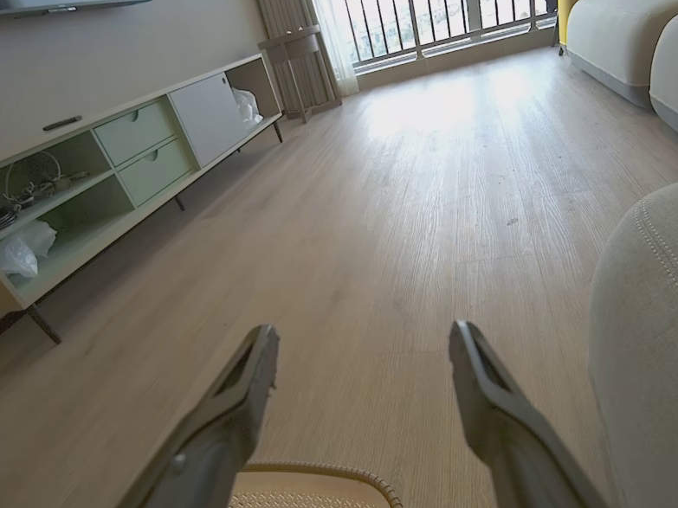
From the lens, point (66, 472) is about 79.4 centimetres away.
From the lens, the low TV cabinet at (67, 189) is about 136.4 centimetres away.
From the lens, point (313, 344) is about 88.3 centimetres away.
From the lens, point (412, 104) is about 247.0 centimetres away.
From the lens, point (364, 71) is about 329.3 centimetres away.
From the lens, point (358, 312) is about 93.3 centimetres away.
